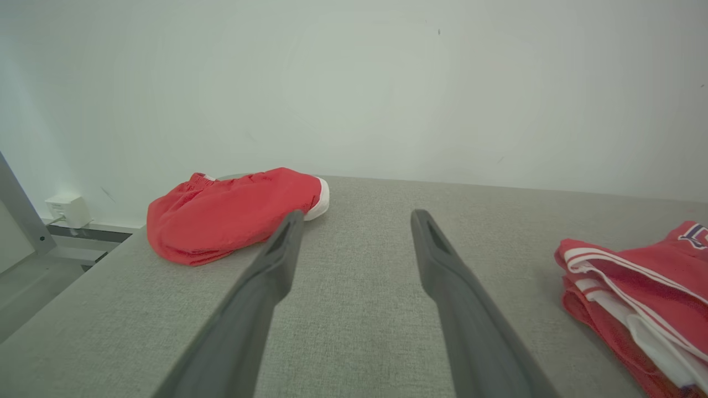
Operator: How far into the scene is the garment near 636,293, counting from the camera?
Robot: Estimated at 0.19 m.
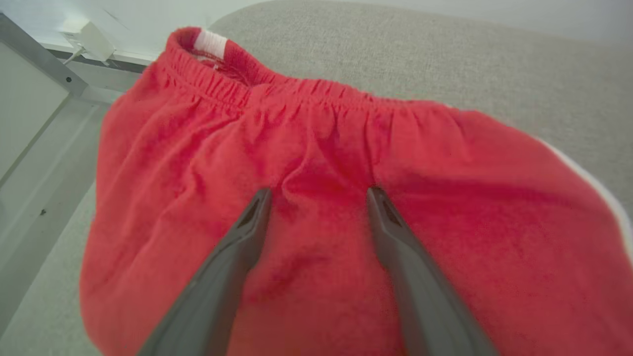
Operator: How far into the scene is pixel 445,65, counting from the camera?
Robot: Estimated at 0.16 m.
